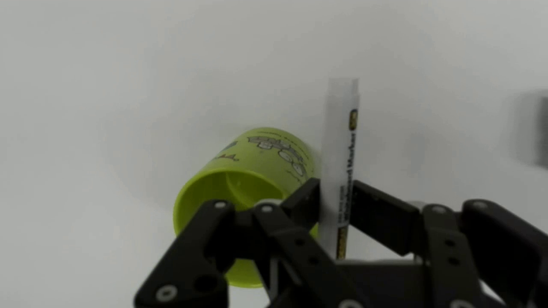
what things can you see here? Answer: a yellow-green cup with printing on it, a white whiteboard marker, black gripper fingers, a white surface and a blurry dark thing at the right edge.
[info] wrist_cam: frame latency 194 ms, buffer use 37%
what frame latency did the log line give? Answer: 194 ms
how far is it pixel (96, 182) to pixel (472, 185)
Measure in cm. Round it. Tell me briefly. Answer: It comes to 34 cm.
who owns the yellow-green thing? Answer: i can't tell from the photo who it belongs to.
From where the camera sits, does the mug at (269, 156) lie nearer than pixel (472, 185)? Answer: yes
What's the range from the camera to pixel (399, 271)? Measure in cm. Round it. Tell me briefly. Answer: Maybe 9 cm.
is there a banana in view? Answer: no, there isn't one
